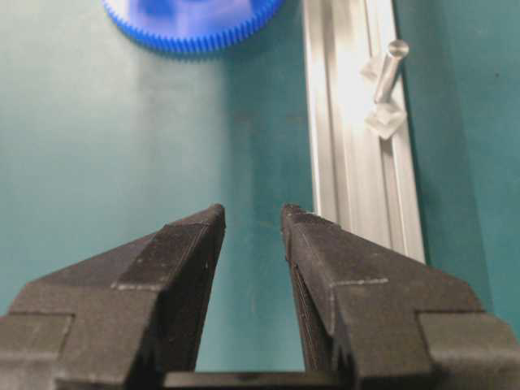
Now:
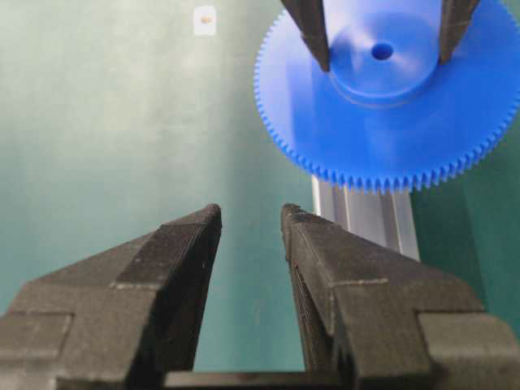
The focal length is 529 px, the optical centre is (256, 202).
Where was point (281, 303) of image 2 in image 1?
[281, 298]
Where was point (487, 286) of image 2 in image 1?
[491, 279]
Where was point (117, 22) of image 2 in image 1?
out of view
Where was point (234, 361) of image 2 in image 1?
[234, 358]
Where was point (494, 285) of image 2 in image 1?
[498, 278]
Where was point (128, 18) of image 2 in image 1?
out of view
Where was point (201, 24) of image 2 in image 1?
out of view
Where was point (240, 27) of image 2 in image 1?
out of view
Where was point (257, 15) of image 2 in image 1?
out of view
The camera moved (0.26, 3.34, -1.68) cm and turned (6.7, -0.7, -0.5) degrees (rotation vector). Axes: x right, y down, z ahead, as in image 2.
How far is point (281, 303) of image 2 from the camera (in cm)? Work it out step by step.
In image 1: (281, 298)
Lens distortion: small
With the camera's turn undone = (281, 298) rotated by (-6.7, 0.7, 0.5) degrees = (287, 364)
Parallax in y = 364 - 303 = 61 px
Pixels from centre = 364 - 202 = 162 px
Depth = (focal length · move down - pixels from centre · move ahead) / parallax = (529 · 3.34 - 162 · (-1.68)) / 61 = (1766.86 - (-272.16)) / 61 = 2039.02 / 61 = 33.4 cm
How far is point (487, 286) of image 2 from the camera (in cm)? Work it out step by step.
In image 1: (491, 279)
Lens distortion: small
With the camera's turn undone = (491, 279) rotated by (-6.7, 0.7, 0.5) degrees = (504, 346)
Parallax in y = 346 - 286 = 60 px
Pixels from centre = 346 - 202 = 144 px
Depth = (focal length · move down - pixels from centre · move ahead) / parallax = (529 · 3.34 - 144 · (-1.68)) / 60 = (1766.86 - (-241.92)) / 60 = 2008.78 / 60 = 33.5 cm
